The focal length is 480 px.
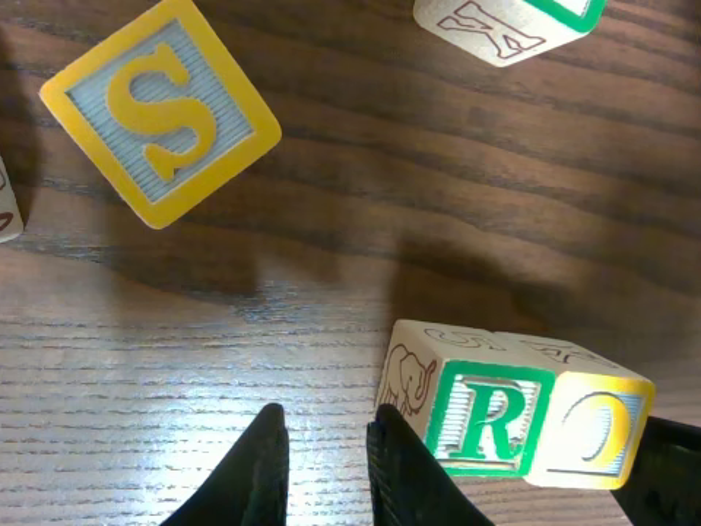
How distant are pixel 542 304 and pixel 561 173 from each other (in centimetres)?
3.9

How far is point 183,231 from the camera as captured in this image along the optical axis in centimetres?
11.2

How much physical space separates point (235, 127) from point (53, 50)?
51 millimetres

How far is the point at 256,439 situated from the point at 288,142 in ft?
0.23

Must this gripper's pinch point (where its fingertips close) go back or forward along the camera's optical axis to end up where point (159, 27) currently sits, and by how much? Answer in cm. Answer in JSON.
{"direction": "back", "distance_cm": 1.8}

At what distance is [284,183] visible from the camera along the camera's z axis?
0.12 m

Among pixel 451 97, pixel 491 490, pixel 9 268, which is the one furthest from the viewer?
pixel 491 490

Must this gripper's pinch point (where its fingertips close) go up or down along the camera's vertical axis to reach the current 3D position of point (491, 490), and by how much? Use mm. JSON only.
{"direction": "down", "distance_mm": 38}

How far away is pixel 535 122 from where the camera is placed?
0.435 ft

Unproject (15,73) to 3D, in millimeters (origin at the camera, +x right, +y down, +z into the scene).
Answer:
(-72, -41, 97)

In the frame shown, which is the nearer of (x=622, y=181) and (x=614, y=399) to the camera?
(x=614, y=399)

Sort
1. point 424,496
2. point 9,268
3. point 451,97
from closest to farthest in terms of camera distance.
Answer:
point 424,496 < point 9,268 < point 451,97

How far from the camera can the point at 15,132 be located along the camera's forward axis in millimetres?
99

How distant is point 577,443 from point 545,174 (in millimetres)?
71

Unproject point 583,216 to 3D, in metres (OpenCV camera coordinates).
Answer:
(0.068, -0.013, 0.142)

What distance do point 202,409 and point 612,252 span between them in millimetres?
128

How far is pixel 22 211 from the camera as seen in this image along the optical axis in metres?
0.10

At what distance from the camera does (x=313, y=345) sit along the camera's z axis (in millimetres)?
126

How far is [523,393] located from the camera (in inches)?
4.35

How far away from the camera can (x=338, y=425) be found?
0.13m

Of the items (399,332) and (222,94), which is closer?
(222,94)

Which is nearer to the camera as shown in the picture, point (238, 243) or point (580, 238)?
point (238, 243)

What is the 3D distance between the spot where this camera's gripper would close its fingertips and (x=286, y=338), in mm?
34

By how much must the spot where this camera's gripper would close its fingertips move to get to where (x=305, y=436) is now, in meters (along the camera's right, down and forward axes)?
(-0.006, 0.014, 0.035)

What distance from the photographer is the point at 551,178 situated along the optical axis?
13.7cm

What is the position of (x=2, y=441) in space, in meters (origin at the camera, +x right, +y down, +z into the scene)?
(-0.084, 0.043, 0.109)

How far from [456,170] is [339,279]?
0.141ft
